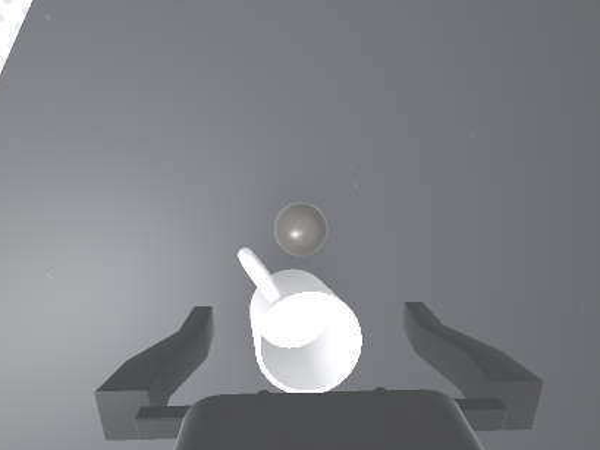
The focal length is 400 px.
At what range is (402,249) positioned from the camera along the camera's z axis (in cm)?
34.2

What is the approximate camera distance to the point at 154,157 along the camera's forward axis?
0.303 m

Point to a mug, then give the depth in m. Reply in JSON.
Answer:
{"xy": [300, 329], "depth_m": 0.328}

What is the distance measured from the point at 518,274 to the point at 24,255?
16.23 inches

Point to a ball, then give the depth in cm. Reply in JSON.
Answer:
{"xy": [301, 229], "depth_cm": 28.4}

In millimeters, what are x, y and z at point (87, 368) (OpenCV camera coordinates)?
(-170, 115, 304)

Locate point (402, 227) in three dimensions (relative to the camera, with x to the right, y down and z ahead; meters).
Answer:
(0.087, 0.004, 0.341)

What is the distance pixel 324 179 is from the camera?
0.327m

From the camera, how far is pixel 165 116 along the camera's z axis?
302mm

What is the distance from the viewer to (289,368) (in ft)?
0.932

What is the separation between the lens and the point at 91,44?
29.1 cm

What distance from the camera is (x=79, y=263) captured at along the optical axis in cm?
29.8

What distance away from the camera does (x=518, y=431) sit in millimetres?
376
